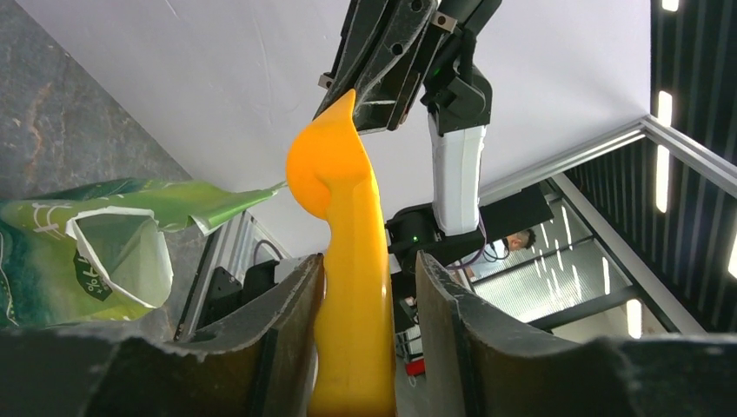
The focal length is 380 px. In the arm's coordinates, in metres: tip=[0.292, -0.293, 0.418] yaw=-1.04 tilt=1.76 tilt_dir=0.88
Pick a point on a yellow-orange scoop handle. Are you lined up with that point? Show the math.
Yellow-orange scoop handle: pixel (331, 180)
Spot straight below the gripper: (370, 256)
Offset right in the image ≈ -0.023 m
Offset up in the image ≈ 0.040 m
Image right, in the arm's axes = (cos(yaw), sin(yaw)) = (cos(-1.04), sin(-1.04)) = (0.506, -0.862)
Image up, in the arm's axes = (-sin(yaw), cos(yaw)) = (0.862, 0.506)
Move = offset right · image right + offset up · image up = -0.023 · (0.506, -0.862) + 0.040 · (0.862, 0.506) = (0.023, 0.040) m
New position = tip + move = (0.292, -0.293) + (0.023, 0.040) = (0.315, -0.253) m
Distance to move = √(0.023² + 0.040²) = 0.046 m
Lined up (within 0.02 m)? 0.046 ≥ 0.02, so no
